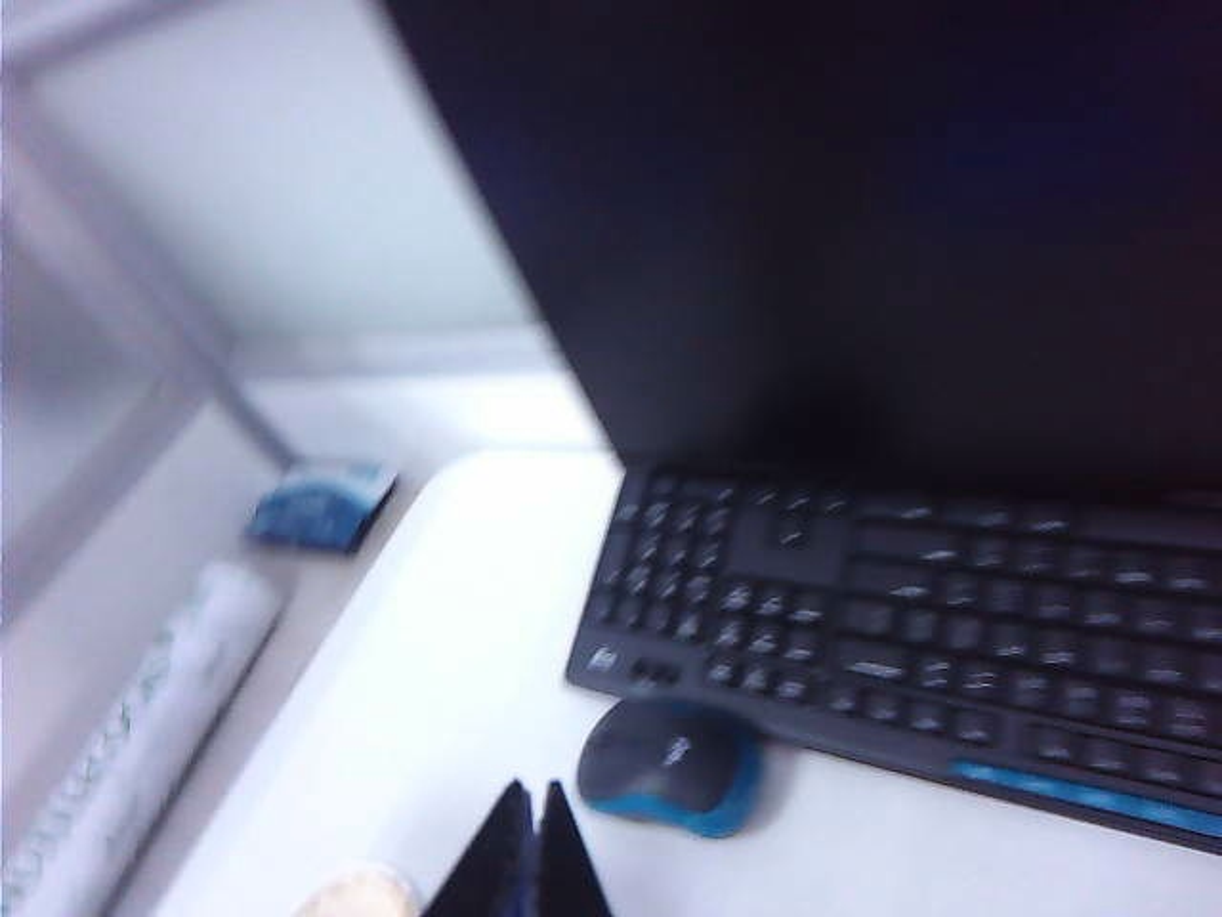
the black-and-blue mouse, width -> 2.2 inches.
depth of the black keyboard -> 15.8 inches.
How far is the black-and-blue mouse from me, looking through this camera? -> 16.0 inches.
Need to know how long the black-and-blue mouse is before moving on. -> 3.5 inches.
